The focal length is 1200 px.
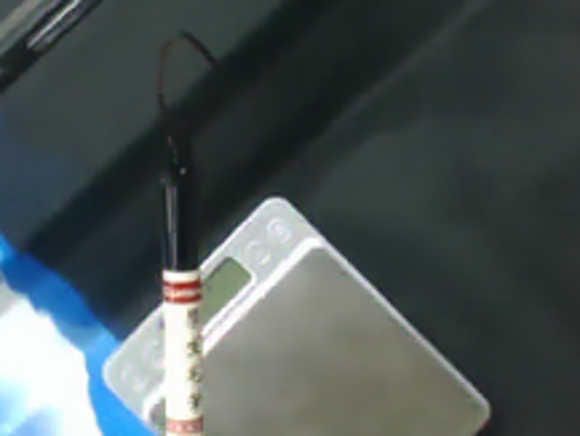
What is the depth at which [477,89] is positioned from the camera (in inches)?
20.25

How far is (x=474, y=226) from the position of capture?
0.52 m

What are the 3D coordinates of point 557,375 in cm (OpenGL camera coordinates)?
(11.1, -6.5, -52.0)

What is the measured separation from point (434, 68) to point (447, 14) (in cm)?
2.3

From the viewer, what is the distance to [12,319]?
1.654 feet

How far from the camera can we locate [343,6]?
509 millimetres

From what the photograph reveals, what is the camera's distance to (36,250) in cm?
50.4

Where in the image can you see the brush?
(180, 333)

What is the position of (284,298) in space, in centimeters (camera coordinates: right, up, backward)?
(-0.2, -3.3, -49.9)

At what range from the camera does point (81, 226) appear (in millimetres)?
505

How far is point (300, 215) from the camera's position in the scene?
0.51 meters

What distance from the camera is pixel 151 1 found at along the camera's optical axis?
1.652ft

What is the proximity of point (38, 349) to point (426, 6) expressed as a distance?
0.715 ft

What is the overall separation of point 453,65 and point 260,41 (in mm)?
82

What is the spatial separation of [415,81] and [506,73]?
0.04 metres
